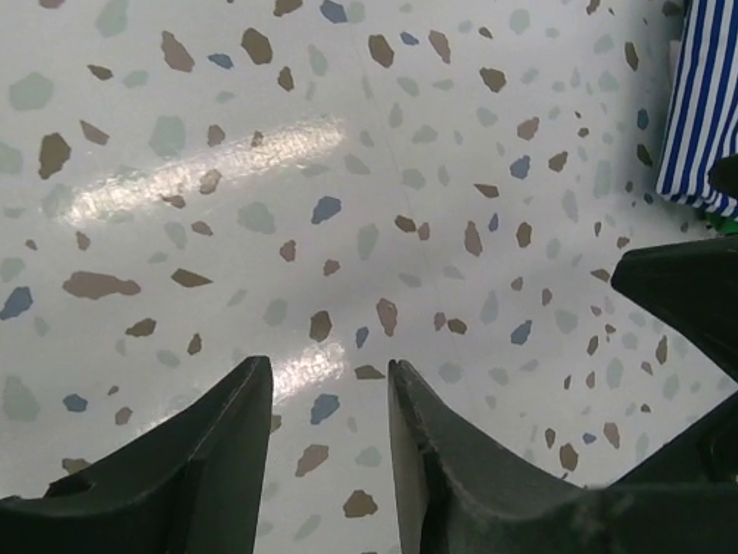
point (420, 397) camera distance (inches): 4.4
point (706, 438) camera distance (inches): 16.5
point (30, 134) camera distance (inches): 9.5
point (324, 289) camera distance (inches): 11.8
